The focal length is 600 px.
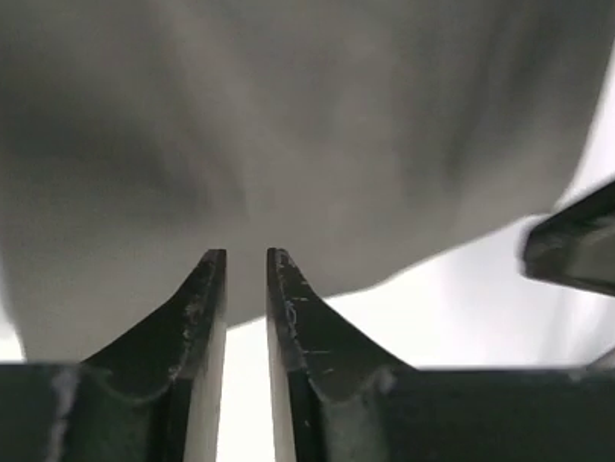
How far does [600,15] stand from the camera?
0.27 metres

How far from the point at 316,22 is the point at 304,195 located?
6.2 centimetres

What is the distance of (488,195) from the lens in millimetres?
286

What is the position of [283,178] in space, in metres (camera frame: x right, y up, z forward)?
(-0.009, 0.018, 0.200)

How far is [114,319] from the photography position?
193 mm

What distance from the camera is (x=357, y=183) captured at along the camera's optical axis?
0.22 meters

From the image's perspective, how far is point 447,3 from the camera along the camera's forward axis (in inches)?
7.93

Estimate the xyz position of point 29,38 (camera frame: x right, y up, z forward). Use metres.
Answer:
(-0.066, 0.046, 0.132)

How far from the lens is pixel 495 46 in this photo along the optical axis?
229 millimetres

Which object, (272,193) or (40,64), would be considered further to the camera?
(272,193)

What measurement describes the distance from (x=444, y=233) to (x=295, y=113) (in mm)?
122

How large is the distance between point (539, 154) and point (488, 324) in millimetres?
121

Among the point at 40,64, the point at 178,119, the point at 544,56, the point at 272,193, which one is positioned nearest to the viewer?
the point at 40,64

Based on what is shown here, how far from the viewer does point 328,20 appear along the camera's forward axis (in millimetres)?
176

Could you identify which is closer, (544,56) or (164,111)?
(164,111)

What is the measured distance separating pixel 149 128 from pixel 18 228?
4.6 cm

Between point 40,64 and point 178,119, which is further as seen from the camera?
point 178,119

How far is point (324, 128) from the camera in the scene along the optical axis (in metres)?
0.20

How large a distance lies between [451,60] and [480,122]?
0.04 metres

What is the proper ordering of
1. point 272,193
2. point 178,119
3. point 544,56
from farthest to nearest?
point 544,56 > point 272,193 > point 178,119

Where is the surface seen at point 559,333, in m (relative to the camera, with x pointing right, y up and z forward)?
(0.179, -0.072, 0.448)

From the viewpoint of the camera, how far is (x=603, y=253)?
0.17m

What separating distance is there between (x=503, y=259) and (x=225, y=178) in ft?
0.67
